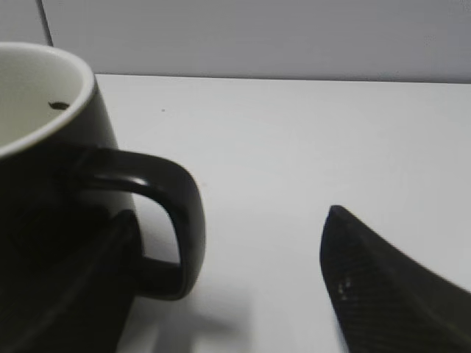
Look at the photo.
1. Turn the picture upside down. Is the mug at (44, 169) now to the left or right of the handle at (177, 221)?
Right
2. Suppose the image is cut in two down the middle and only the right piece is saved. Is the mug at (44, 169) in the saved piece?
No
